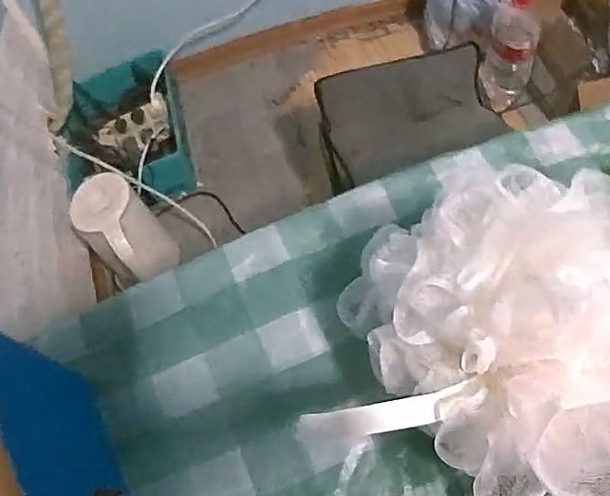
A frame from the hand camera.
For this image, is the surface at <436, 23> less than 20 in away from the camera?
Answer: no
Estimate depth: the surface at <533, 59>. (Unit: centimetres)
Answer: 111.6
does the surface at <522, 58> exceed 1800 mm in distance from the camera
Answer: no
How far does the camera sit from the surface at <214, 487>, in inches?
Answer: 11.2
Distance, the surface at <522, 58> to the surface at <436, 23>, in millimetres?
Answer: 254
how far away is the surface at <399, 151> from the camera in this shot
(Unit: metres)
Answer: 0.894
